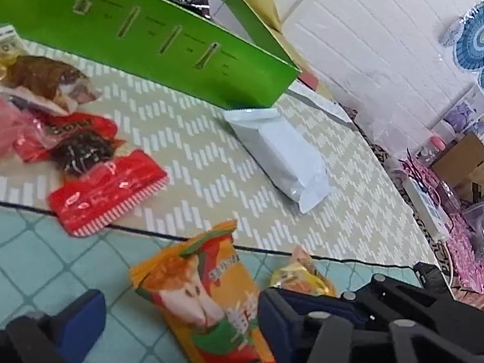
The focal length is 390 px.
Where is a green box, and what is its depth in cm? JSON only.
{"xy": [137, 22], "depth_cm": 27.0}
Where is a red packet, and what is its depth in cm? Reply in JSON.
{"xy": [108, 198], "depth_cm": 19.5}
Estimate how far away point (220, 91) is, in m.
0.35
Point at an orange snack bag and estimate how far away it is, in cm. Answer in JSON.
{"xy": [216, 305], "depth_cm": 16.6}
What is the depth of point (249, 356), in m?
0.17
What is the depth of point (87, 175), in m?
0.19
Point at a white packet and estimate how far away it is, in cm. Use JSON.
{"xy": [278, 148], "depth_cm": 32.0}
